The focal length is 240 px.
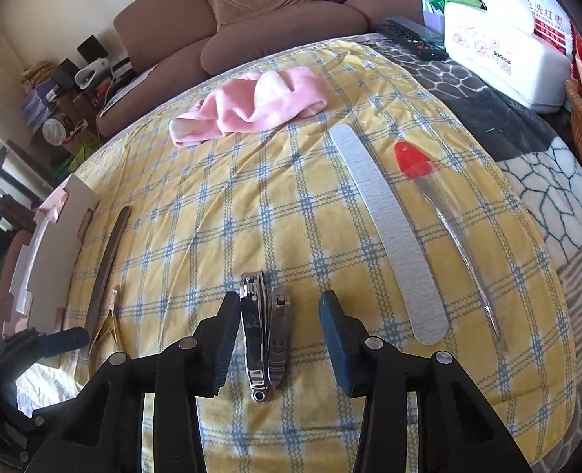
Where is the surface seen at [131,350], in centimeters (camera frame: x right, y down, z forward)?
(-12.2, 8.8, 14.1)

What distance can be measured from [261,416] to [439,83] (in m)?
0.336

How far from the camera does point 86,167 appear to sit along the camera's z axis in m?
0.402

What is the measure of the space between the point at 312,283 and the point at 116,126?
1.135 metres

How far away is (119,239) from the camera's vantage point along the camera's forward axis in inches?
8.16

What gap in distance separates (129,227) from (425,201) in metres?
0.266

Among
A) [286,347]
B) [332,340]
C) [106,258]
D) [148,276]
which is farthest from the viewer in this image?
[106,258]

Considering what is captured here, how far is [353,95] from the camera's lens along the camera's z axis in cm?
20.7

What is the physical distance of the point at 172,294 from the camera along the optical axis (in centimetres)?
15.4

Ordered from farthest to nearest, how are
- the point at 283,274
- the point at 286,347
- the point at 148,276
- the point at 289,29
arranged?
1. the point at 289,29
2. the point at 148,276
3. the point at 283,274
4. the point at 286,347

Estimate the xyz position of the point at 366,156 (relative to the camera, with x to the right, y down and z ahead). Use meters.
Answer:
(0.055, -0.057, 0.162)

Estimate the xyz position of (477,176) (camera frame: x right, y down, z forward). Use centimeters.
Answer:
(13.3, -4.2, 13.0)

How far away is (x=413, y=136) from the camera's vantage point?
16.2 cm

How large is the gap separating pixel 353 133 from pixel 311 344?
0.157m

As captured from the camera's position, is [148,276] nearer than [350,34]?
Yes

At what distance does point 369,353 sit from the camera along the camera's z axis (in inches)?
2.78

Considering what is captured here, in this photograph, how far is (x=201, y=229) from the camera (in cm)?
17.6

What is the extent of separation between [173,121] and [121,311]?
210 millimetres

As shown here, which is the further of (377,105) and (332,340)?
(377,105)

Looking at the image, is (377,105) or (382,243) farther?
(377,105)

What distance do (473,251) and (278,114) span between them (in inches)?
7.26

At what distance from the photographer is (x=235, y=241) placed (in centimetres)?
16.2

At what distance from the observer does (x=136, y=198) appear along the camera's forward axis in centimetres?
23.5
